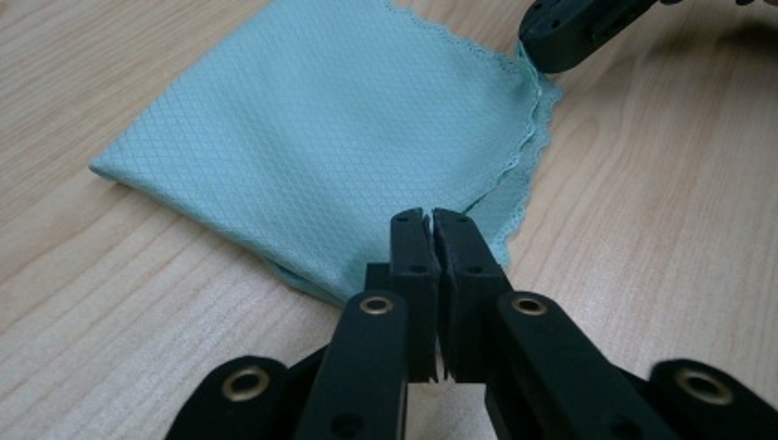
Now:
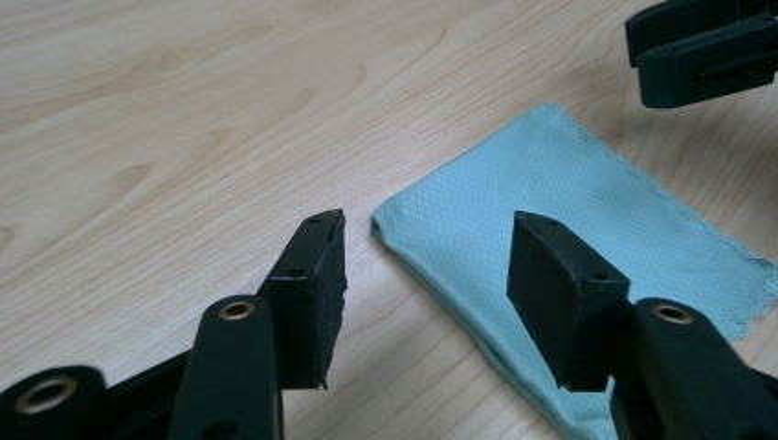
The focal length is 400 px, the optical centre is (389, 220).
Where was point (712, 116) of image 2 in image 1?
out of view
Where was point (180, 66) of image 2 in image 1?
out of view
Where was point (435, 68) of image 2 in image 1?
out of view
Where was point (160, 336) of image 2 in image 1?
out of view
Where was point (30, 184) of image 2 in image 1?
out of view
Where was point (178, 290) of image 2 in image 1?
out of view
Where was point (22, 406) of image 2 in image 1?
on the gripper
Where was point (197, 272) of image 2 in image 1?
out of view
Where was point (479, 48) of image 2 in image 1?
out of view
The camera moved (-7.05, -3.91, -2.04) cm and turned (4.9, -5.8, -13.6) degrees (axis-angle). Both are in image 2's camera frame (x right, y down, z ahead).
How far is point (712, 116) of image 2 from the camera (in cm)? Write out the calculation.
In image 1: out of view, so can't triangulate
Estimated depth ≈ 22.6 cm
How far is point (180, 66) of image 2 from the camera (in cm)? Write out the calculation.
In image 1: out of view, so can't triangulate
Estimated depth ≈ 20.1 cm
